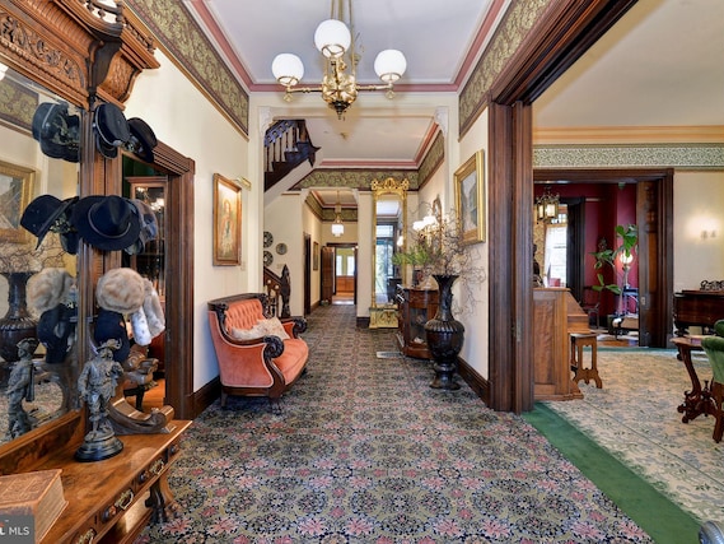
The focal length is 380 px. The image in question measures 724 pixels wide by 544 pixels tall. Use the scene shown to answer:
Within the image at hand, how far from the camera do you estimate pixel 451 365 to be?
4.23 meters

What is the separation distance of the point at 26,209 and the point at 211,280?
7.40 feet

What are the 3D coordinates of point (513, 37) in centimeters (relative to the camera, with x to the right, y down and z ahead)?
(124, -192, 313)

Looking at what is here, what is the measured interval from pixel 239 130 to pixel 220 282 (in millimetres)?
1869

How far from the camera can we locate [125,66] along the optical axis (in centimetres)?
189

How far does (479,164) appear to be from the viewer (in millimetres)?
3855

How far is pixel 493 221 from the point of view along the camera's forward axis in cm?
366

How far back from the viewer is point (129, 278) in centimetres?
167

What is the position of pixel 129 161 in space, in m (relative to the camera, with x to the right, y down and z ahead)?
(-3.21, -1.53, 5.15)

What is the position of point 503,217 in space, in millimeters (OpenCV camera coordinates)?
(1325, -515, 3587)

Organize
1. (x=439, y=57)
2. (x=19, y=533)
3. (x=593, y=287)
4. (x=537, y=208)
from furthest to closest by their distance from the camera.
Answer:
(x=593, y=287), (x=537, y=208), (x=439, y=57), (x=19, y=533)

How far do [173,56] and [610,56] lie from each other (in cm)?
427

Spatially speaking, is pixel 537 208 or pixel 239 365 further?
pixel 537 208

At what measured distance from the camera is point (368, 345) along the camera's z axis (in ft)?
21.5

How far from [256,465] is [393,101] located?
428 cm

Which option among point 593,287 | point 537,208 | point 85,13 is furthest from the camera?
point 593,287

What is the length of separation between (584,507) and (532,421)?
1.28 meters

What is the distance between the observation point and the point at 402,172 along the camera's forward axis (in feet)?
28.6

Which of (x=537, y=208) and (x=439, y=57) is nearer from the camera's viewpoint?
(x=439, y=57)

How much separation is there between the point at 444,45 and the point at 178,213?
3126mm

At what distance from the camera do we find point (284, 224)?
9.43 m

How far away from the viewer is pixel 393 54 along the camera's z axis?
291cm
